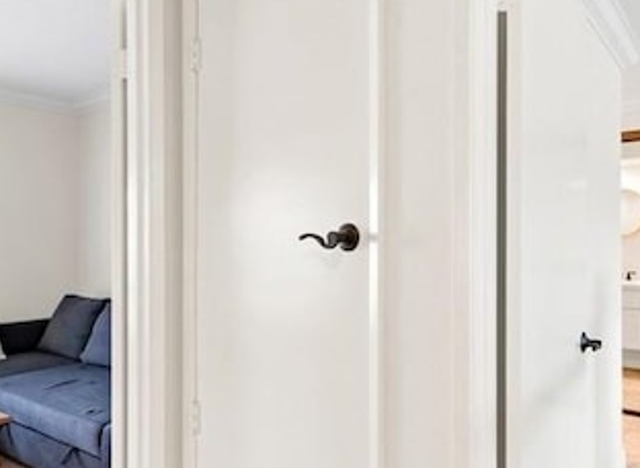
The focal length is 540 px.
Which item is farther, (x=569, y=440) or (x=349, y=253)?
(x=569, y=440)

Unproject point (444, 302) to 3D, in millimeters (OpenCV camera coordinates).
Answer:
(268, 145, 1126)

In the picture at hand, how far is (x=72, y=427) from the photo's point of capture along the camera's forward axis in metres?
2.72

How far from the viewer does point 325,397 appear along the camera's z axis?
132 centimetres

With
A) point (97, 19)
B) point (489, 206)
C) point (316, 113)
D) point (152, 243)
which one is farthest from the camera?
point (97, 19)

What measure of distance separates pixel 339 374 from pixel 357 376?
0.18ft

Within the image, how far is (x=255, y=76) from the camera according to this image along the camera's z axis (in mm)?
1482

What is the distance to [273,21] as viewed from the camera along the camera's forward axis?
56.5 inches

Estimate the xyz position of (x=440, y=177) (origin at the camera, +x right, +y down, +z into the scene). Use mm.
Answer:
(262, -122, 1140)

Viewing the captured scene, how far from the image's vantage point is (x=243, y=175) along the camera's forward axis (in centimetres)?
153

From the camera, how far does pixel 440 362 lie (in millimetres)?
1136

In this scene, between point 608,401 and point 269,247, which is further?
point 608,401

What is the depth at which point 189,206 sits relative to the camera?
169 centimetres

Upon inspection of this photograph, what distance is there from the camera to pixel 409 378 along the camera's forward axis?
118 cm

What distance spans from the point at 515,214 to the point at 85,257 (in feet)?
13.9

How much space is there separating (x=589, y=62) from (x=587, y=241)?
2.06 ft

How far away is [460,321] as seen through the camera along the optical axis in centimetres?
110

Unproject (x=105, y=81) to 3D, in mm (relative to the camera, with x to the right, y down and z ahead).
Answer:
(-1486, -1081, 3985)

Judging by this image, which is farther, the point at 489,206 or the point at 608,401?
the point at 608,401

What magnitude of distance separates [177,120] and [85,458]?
1858mm

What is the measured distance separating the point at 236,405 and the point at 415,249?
723mm

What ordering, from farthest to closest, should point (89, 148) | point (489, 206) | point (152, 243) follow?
point (89, 148), point (152, 243), point (489, 206)

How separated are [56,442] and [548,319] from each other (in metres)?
2.56
